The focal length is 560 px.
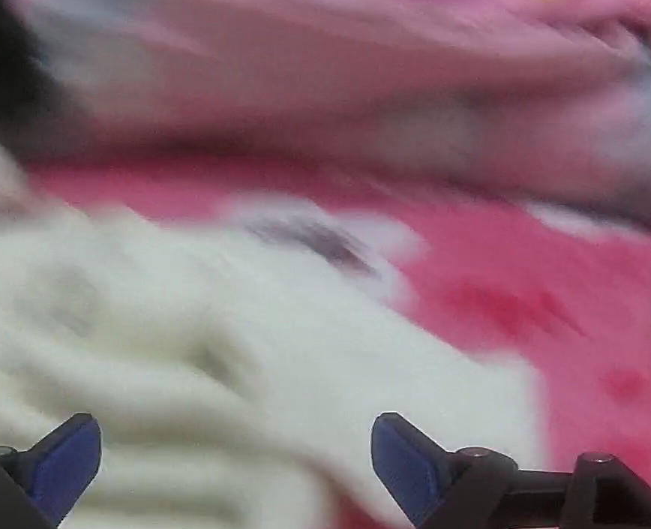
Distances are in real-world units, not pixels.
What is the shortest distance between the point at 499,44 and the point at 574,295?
27.1 cm

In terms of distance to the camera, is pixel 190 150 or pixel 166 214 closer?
pixel 166 214

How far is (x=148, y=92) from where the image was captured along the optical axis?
1.926 ft

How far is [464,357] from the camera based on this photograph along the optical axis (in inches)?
15.05

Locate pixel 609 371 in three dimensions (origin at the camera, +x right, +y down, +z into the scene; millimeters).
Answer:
(226, 80, 394)

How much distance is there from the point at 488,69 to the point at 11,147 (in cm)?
59.0

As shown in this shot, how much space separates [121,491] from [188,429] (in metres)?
0.05

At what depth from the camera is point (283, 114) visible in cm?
62.7

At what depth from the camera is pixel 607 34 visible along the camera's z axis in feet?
2.05

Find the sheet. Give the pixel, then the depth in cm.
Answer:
(579, 300), 48.3 cm

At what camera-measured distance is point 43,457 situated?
0.09 metres

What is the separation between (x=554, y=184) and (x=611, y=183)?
0.256ft

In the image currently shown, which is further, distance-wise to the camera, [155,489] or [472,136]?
[472,136]

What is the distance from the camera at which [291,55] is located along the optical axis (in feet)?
1.82

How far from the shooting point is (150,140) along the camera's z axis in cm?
67.4

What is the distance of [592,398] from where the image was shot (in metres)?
0.36

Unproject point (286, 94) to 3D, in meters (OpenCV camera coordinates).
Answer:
(-0.040, -0.187, 0.595)

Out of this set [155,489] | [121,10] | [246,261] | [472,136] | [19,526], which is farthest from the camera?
[472,136]

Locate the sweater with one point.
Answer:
[91,344]
